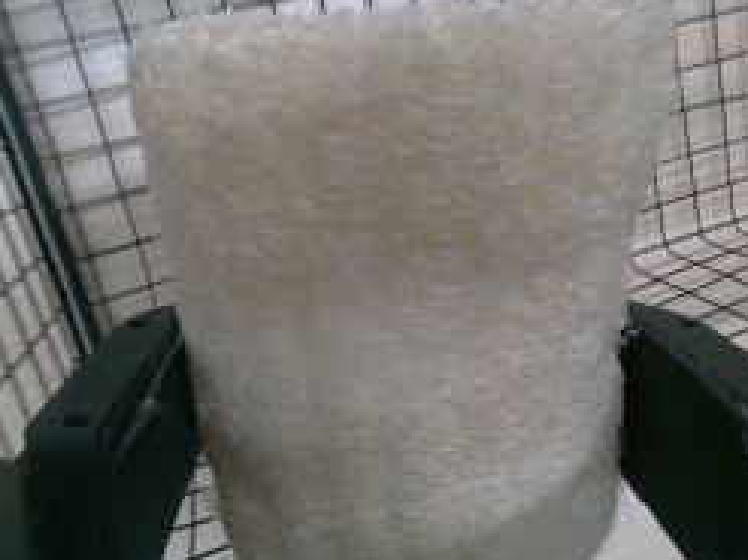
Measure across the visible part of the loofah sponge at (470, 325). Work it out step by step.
True size ~ 5.1 cm
Opposite edges: (190, 340), (622, 317)
Size in the image = sqrt((622 - 190)**2 + (340 - 317)**2) = 433 px
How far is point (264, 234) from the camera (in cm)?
6.4
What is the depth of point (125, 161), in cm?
17.2
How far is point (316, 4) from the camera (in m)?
0.172
